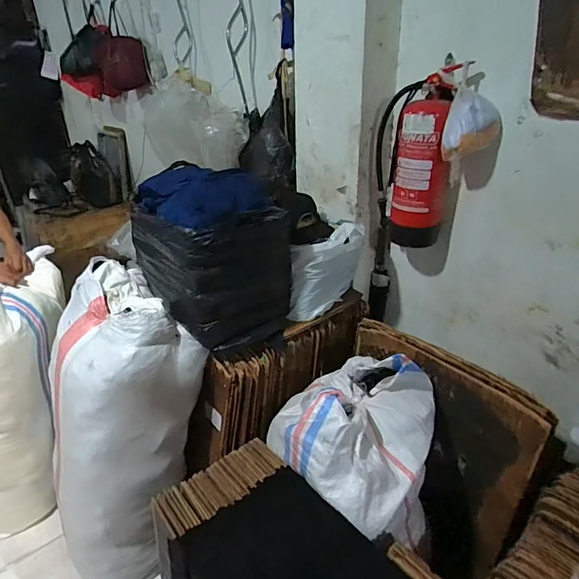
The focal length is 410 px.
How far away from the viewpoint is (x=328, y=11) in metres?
1.320

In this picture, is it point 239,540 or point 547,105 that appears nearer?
point 239,540

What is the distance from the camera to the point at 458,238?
141.0 cm

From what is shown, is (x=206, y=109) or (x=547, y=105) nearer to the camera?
(x=547, y=105)

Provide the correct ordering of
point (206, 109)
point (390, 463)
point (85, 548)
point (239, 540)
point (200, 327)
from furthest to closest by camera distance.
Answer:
point (206, 109), point (85, 548), point (200, 327), point (390, 463), point (239, 540)

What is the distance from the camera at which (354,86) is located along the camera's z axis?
1.316 meters

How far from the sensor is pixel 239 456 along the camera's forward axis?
1176mm

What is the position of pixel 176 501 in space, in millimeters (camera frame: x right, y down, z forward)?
(-290, 540, 1056)

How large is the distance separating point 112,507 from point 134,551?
0.331m

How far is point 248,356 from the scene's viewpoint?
1.268m

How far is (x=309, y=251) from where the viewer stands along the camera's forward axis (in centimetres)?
132.1

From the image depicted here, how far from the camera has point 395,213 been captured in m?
1.402

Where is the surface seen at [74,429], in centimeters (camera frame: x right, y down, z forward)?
(-61.5, 40.2, 118.6)

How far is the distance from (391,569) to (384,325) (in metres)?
0.684

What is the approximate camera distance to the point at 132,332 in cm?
110.4

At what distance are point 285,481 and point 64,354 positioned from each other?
776 mm

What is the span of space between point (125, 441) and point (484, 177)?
1.301 m

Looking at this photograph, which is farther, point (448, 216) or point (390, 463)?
point (448, 216)

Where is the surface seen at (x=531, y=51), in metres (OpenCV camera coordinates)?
(0.647, -0.636, 1.105)

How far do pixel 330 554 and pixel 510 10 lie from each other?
1482 mm

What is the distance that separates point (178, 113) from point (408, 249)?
101.7 cm

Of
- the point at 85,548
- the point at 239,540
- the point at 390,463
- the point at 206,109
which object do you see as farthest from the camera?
the point at 206,109

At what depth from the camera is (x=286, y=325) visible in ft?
4.465
